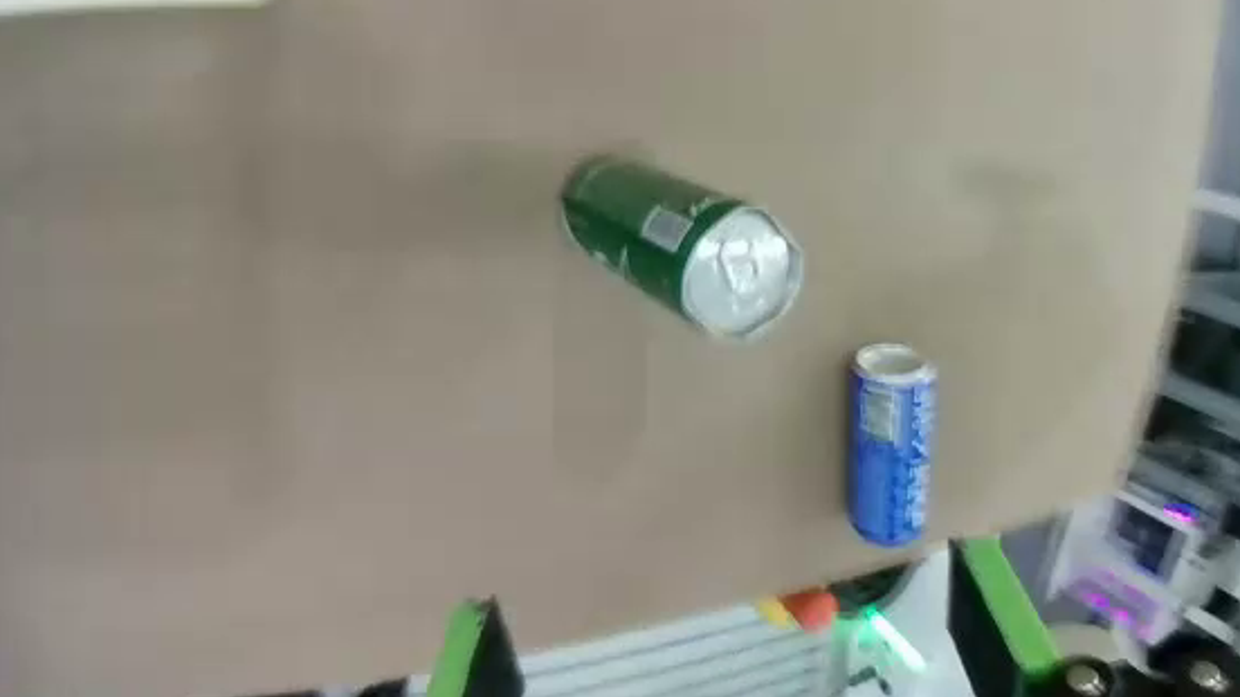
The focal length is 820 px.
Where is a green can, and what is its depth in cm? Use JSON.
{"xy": [681, 243], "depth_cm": 29.5}
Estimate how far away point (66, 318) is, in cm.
28.8
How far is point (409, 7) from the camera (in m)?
0.330
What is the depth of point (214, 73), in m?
0.294
